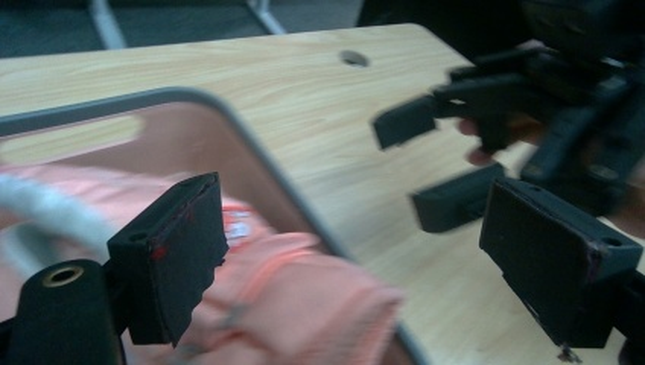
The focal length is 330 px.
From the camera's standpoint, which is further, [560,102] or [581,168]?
[560,102]

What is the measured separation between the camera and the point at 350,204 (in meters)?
0.333

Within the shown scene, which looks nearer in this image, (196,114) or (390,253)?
(196,114)

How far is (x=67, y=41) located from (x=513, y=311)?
5.346 ft

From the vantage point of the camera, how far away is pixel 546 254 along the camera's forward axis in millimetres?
73

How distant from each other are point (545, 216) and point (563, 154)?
90 millimetres

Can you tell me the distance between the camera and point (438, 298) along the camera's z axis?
29.1cm

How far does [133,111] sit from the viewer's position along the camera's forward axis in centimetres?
23.2

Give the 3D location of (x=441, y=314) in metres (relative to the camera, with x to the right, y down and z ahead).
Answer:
(0.102, 0.113, 0.282)

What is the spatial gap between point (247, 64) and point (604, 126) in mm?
393

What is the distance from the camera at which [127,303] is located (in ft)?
0.210

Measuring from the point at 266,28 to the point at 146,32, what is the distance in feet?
1.869

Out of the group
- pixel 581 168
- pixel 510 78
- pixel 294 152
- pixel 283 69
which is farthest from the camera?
pixel 283 69

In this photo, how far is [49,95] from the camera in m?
0.321

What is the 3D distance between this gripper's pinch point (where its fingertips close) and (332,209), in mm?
211

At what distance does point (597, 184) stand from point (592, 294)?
0.292 feet

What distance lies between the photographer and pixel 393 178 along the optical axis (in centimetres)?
37.2

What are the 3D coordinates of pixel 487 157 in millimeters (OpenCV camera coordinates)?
(111, -17, 221)

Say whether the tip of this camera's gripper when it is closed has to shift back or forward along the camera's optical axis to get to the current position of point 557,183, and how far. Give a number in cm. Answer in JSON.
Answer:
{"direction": "forward", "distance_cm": 2.7}

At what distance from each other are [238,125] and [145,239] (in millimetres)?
182

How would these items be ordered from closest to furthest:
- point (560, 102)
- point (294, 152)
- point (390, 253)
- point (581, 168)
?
point (581, 168)
point (560, 102)
point (390, 253)
point (294, 152)

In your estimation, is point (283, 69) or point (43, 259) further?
point (283, 69)

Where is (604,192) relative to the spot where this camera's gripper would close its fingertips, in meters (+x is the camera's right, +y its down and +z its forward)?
(0.102, -0.004, 0.016)

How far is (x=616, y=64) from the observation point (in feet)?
0.530

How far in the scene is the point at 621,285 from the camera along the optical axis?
0.063 m

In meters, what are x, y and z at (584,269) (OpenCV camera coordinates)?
(0.051, 0.017, 0.064)

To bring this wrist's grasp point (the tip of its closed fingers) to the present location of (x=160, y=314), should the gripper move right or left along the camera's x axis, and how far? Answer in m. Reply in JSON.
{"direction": "left", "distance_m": 0.042}
